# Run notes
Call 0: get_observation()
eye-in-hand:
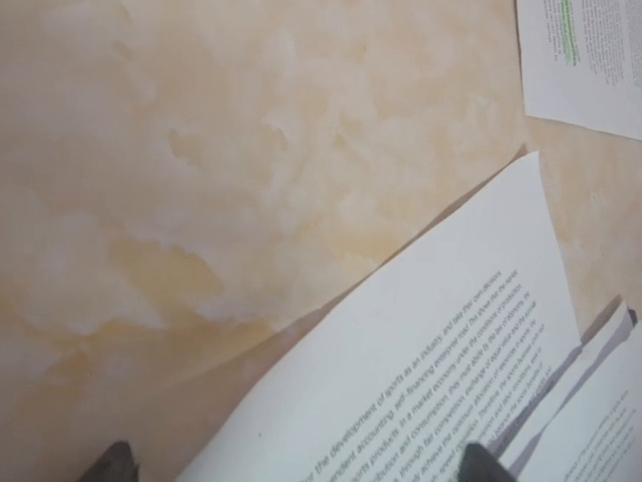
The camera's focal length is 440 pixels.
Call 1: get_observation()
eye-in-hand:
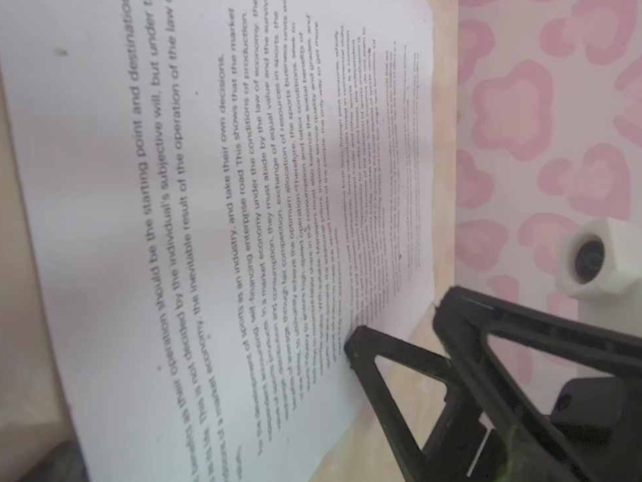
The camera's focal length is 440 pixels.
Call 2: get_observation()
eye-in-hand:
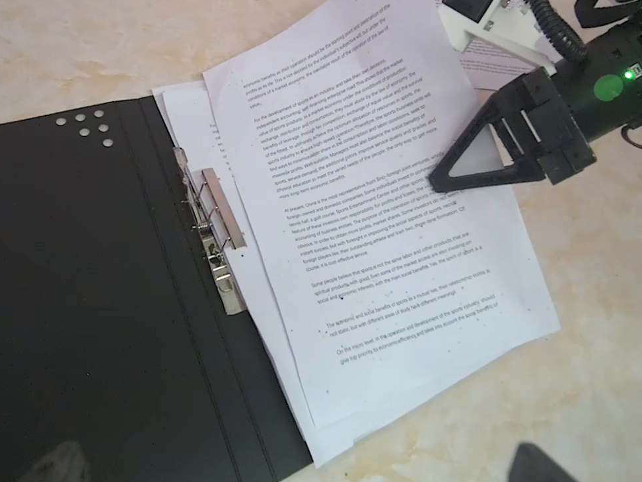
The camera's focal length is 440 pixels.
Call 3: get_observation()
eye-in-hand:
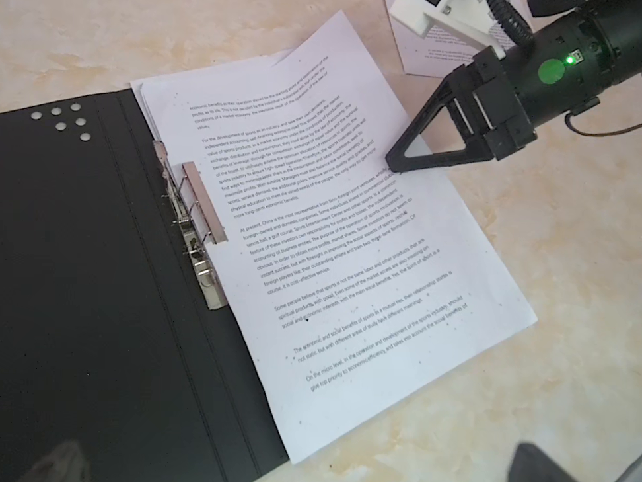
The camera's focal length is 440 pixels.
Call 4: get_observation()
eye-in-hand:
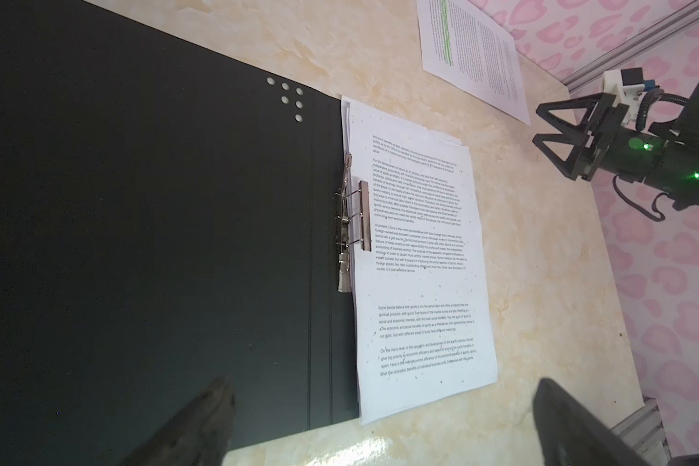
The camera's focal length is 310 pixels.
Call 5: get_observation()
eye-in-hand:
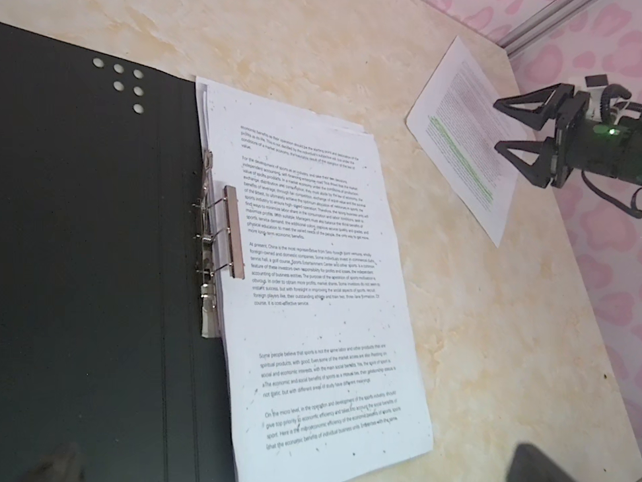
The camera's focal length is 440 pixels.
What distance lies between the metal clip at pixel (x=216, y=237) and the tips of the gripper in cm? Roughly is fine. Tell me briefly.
The metal clip at pixel (x=216, y=237) is 25 cm away.
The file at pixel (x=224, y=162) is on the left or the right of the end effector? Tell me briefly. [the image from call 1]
Going by the photo, left.
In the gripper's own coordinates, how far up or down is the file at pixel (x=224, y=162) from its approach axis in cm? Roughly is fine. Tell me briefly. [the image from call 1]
That's 4 cm up, gripper frame.
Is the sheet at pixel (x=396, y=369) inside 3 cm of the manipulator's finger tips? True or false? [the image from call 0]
False.
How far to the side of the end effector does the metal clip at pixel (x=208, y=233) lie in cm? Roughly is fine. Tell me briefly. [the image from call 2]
It's 6 cm left.
